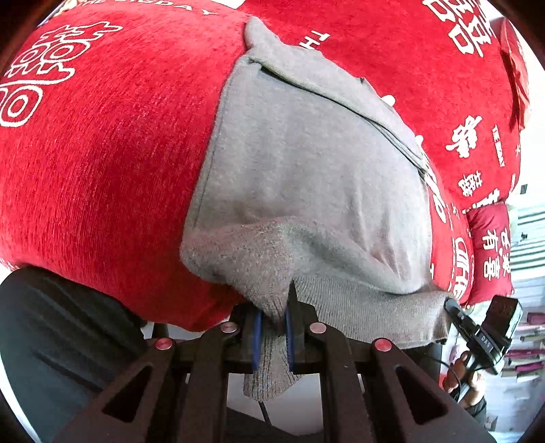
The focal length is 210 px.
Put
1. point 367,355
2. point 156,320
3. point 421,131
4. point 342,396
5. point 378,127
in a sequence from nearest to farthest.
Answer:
point 342,396
point 367,355
point 156,320
point 378,127
point 421,131

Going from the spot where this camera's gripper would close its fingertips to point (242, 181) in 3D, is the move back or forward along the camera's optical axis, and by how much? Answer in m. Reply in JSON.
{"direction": "forward", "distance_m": 0.032}

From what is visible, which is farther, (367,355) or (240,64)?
(240,64)

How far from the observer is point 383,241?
0.234 m

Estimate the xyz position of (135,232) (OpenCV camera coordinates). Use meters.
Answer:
(-0.097, 0.000, 0.123)

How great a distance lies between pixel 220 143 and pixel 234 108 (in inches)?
1.73

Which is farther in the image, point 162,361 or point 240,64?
point 240,64

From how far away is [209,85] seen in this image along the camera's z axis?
0.505ft

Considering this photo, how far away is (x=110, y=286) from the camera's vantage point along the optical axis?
11.8cm

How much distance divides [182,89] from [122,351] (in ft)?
0.732

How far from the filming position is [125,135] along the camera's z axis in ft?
0.361

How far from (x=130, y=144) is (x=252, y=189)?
103 mm

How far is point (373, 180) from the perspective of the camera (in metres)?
0.248

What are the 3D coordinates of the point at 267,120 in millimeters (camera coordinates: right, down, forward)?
(-7, -109, 184)

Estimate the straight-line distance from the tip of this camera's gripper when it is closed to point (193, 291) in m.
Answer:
0.072

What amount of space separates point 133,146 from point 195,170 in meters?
0.052

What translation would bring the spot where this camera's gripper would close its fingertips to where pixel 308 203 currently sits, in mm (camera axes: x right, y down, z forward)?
(32, -61, 59)

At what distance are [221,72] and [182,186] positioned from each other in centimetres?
13.4

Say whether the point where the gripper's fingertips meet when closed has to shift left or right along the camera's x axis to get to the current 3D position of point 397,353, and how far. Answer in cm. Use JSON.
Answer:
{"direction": "right", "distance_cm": 4.6}

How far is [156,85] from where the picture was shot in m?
0.123

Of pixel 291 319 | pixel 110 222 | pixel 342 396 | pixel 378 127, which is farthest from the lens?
pixel 378 127

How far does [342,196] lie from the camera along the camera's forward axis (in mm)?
213

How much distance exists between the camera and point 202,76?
15.0cm

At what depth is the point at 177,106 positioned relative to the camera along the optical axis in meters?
0.134

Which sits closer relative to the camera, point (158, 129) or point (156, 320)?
point (158, 129)

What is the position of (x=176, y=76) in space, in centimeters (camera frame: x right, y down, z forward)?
(-8.8, -14.0, 13.4)

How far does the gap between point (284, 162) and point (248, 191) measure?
0.160ft
